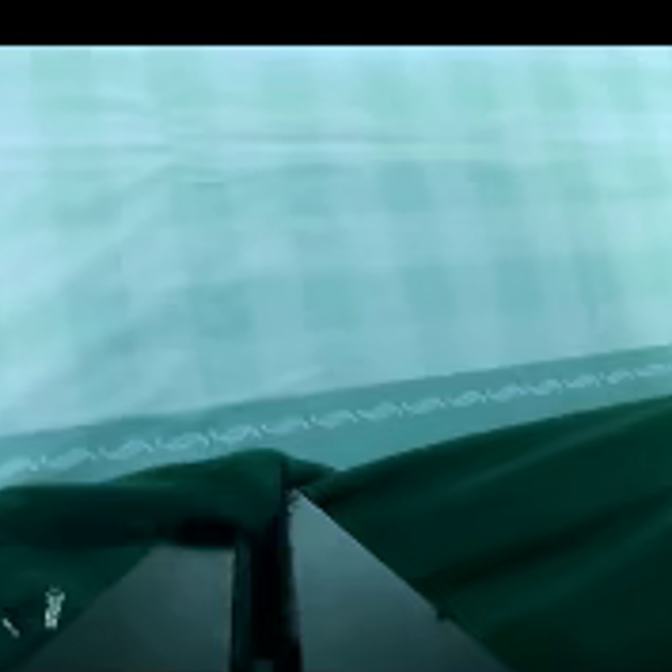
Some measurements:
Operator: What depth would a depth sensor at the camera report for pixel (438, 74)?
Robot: 69.6 cm.
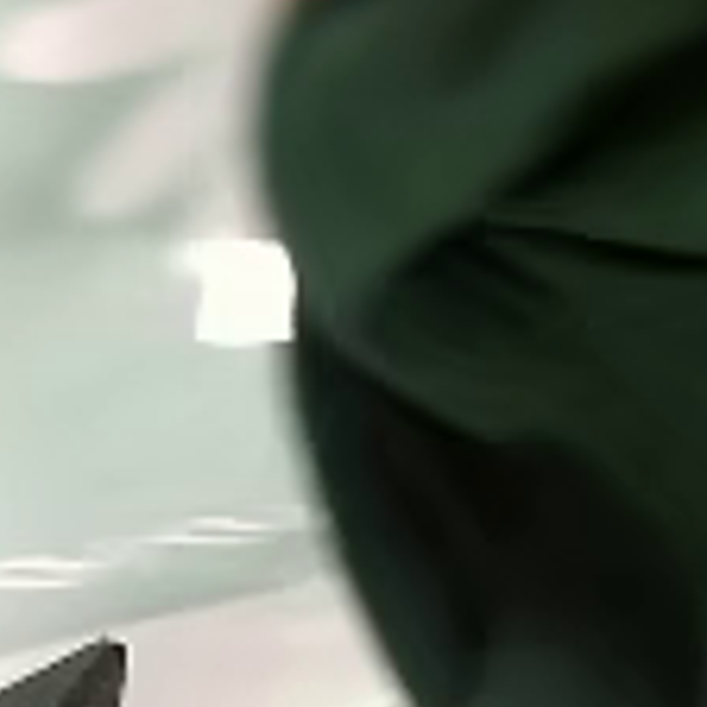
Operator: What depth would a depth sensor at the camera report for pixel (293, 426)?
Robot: 28.0 cm.
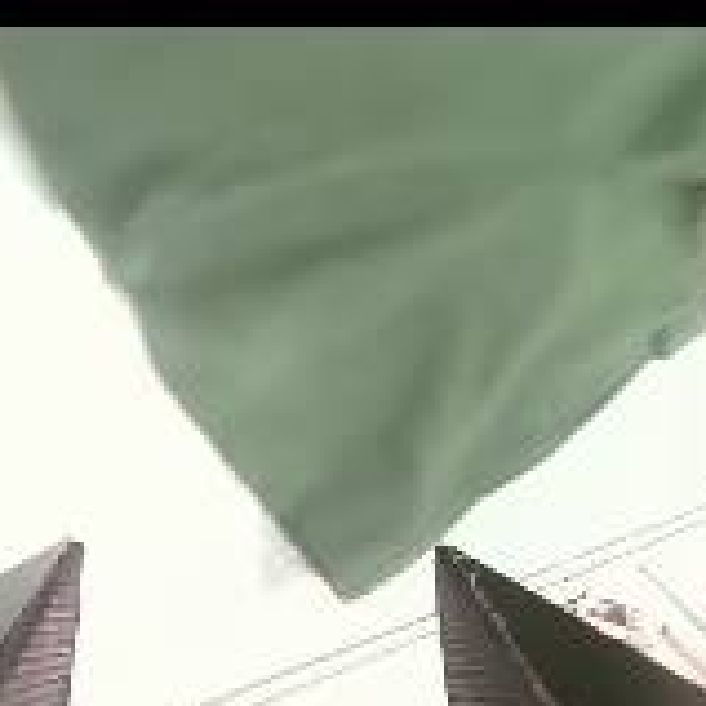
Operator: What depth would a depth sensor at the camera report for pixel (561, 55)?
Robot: 26.0 cm.
